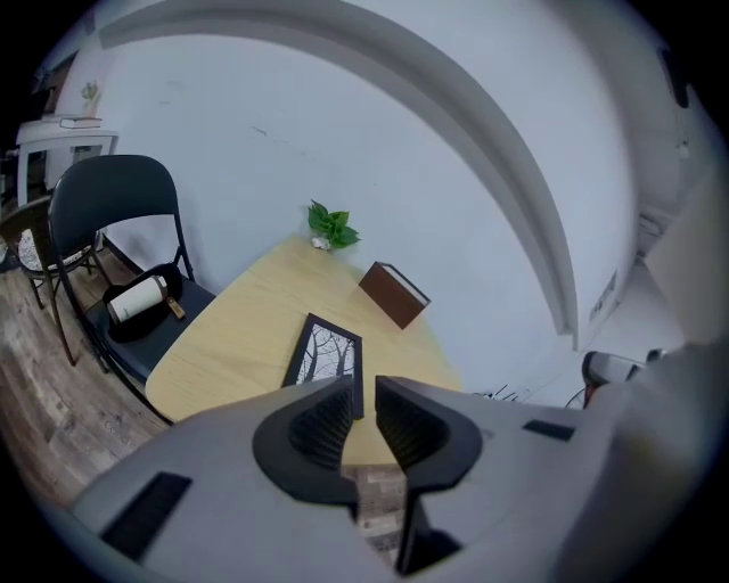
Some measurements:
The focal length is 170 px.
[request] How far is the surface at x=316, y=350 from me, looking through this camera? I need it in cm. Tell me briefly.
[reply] The surface at x=316, y=350 is at a depth of 26.6 centimetres.
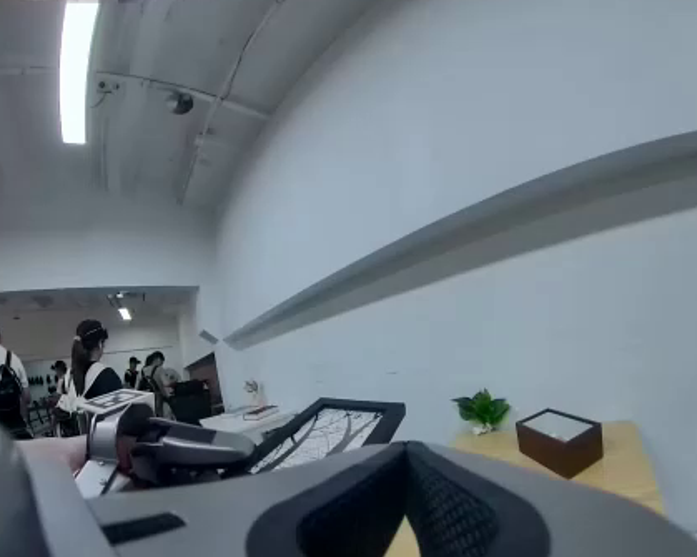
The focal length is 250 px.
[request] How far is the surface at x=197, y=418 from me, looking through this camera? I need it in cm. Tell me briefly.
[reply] The surface at x=197, y=418 is at a depth of 267.4 centimetres.
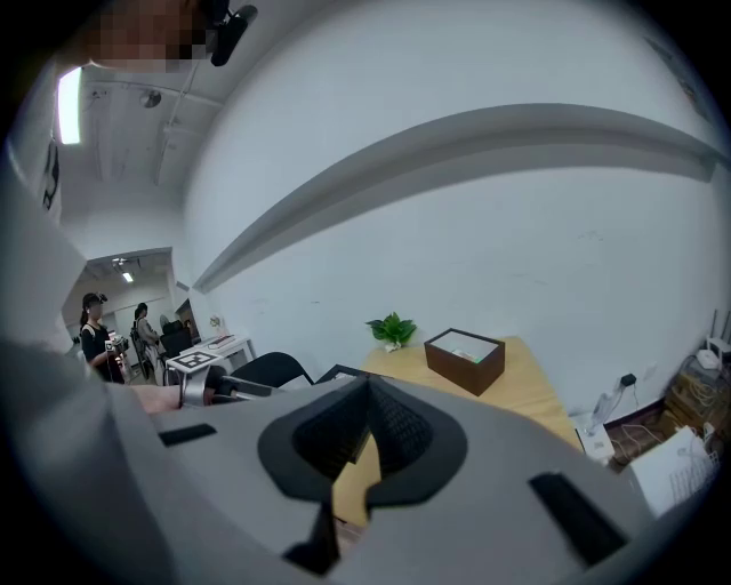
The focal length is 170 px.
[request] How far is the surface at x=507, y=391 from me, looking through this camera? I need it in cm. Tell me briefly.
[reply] The surface at x=507, y=391 is at a depth of 34.1 centimetres.
